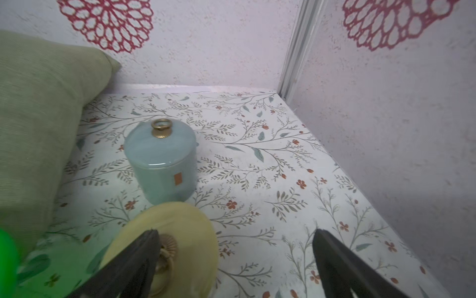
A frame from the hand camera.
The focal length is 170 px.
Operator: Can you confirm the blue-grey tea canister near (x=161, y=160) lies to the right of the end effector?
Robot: No.
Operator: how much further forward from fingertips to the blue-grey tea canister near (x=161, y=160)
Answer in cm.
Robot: 9.3
